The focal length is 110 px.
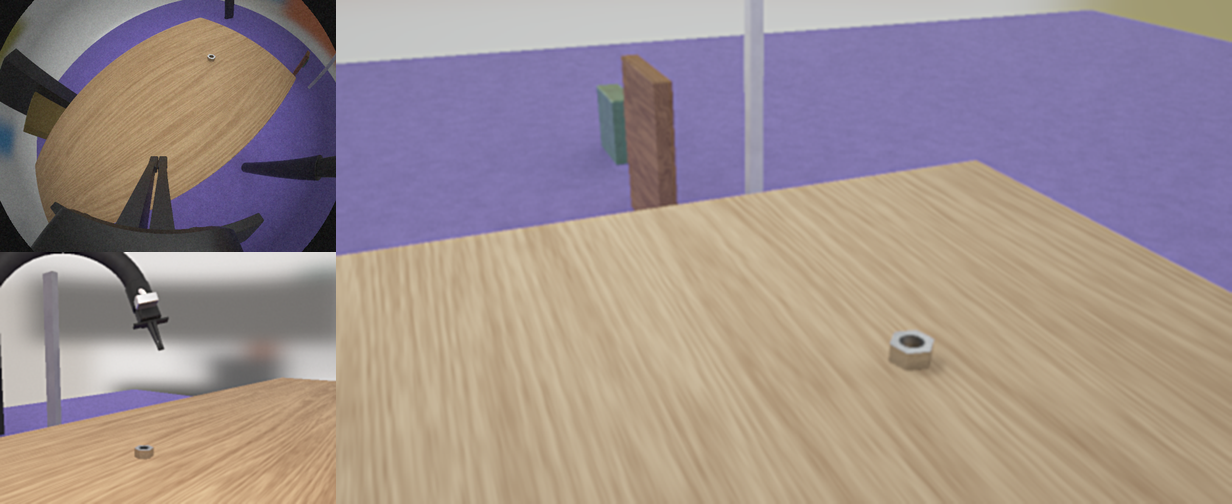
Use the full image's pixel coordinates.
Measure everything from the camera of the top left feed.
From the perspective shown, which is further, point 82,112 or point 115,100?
point 82,112

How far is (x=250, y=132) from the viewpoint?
240mm

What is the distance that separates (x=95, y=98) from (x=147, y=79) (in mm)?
253

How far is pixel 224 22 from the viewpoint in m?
1.510

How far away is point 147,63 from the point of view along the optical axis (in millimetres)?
398

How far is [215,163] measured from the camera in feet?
0.794

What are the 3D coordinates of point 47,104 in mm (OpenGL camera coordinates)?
(-1341, 237, -745)

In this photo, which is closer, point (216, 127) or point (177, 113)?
point (216, 127)

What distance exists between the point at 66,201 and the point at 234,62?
92.6 cm

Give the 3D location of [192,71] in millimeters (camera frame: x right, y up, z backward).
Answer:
(80, 178, -335)

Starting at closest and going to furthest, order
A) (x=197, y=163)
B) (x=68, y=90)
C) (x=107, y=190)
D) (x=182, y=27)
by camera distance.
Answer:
(x=197, y=163)
(x=107, y=190)
(x=182, y=27)
(x=68, y=90)

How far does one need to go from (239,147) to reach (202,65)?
0.918 ft

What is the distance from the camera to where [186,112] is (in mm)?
298

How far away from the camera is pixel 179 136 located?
0.928 feet

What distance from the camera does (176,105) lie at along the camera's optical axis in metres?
0.310

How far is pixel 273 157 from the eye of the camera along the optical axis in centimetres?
74.3

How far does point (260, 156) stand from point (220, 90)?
0.948m
